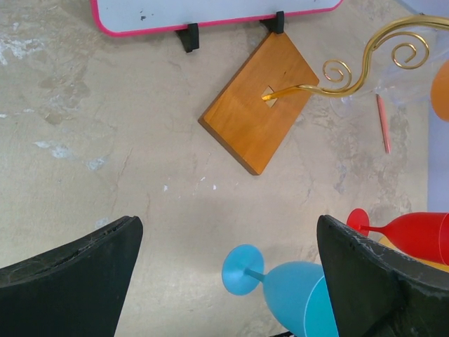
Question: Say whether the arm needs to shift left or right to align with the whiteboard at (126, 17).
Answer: Left.

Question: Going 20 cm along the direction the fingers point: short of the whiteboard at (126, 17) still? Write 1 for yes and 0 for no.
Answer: 1

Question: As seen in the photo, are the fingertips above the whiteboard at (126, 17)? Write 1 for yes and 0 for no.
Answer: 0.

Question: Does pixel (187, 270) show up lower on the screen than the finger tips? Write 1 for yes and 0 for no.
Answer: 1.

